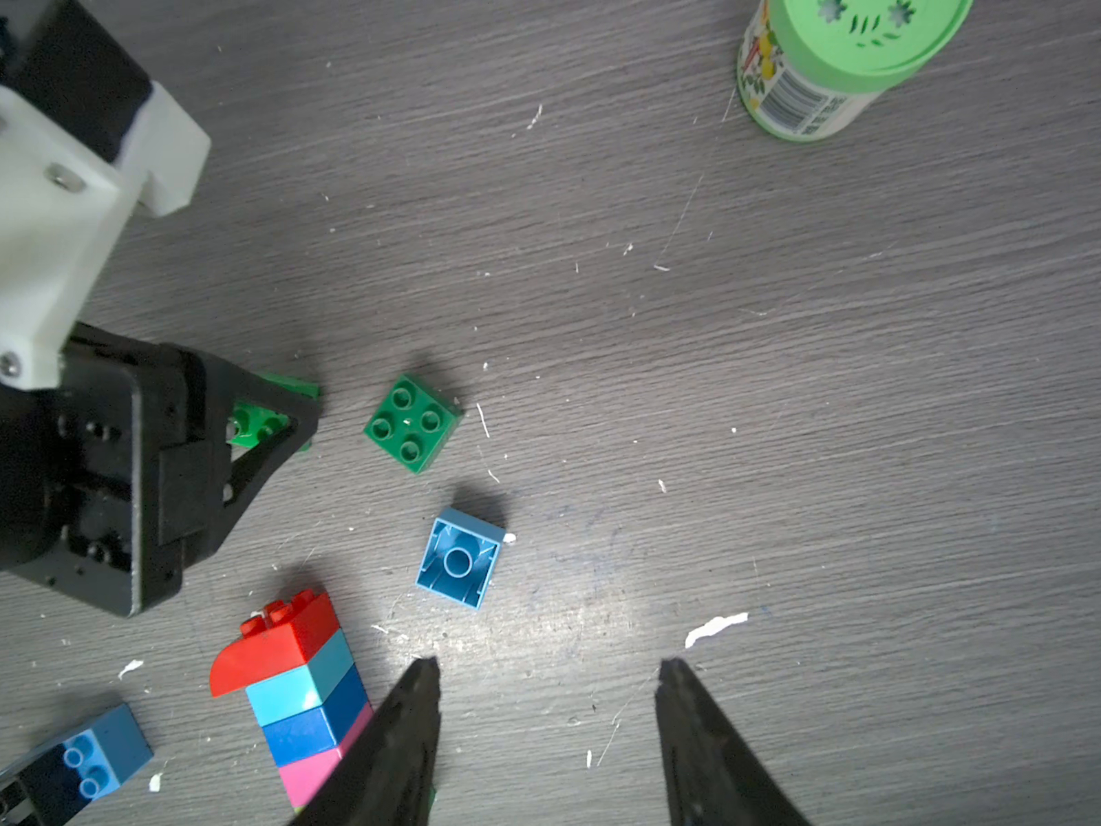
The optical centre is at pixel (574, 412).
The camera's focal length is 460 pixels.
(1) Where is the green-lidded jar located with respect to the camera? Answer as x, y, z in centimeters, with axes x right, y up, z backward.
Solution: [9.4, 12.0, -16.5]
